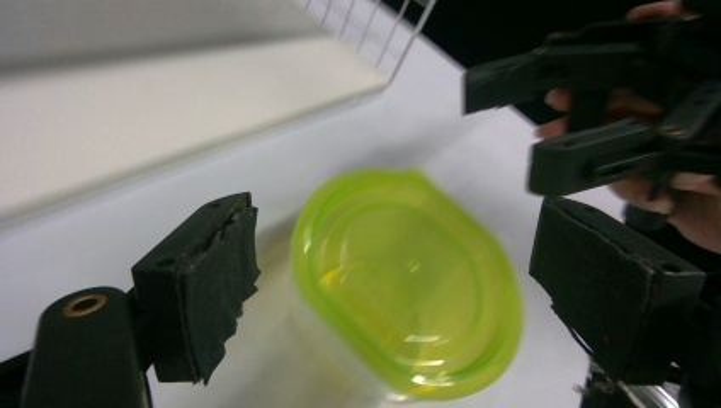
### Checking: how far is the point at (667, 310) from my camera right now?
It's 6.5 centimeters away.

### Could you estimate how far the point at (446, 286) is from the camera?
Its depth is about 16.3 centimeters.

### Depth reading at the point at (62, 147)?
Roughly 17.8 centimeters from the viewpoint.

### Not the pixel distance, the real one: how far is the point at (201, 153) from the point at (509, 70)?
~17.9 centimeters

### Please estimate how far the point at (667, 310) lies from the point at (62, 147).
I'd say 23.4 centimeters.

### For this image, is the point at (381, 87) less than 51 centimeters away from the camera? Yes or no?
yes

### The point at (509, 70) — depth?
Around 19.1 centimeters.

